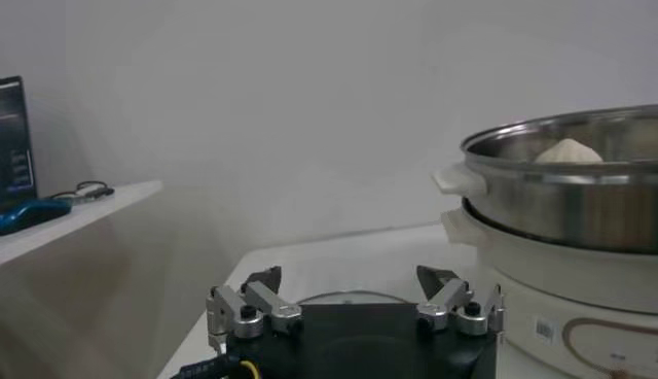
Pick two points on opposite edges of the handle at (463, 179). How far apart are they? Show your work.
Physical size ≈ 4.7 cm
Endpoints: (437, 183), (484, 177)
Size in pixels = √((484 - 437)² + (183 - 177)²) = 47 px
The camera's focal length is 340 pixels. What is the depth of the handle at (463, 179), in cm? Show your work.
Distance = focal length · physical size / size in pixels = 340 · 4.7 / 47 = 34.0 cm
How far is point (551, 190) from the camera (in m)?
0.273
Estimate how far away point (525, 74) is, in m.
0.652
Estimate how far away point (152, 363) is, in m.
0.927
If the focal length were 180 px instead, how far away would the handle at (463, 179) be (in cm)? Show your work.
Distance = focal length · physical size / size in pixels = 180 · 4.7 / 47 = 18.0 cm
